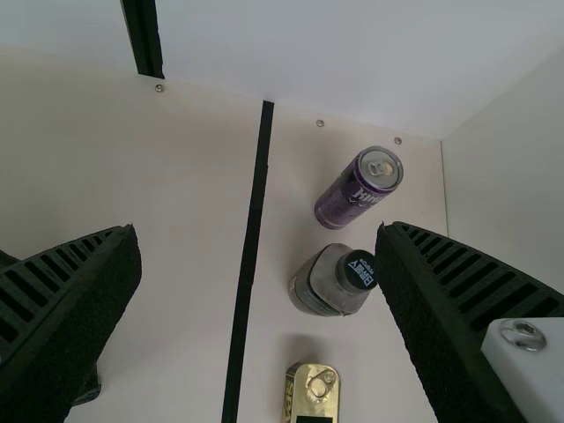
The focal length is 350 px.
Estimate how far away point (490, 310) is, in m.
0.072
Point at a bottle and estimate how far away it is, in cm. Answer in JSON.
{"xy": [329, 286], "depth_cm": 34.3}
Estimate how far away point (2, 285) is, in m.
0.075
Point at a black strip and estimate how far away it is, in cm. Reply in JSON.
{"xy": [258, 166], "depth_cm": 51.6}
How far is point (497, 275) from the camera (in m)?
0.079
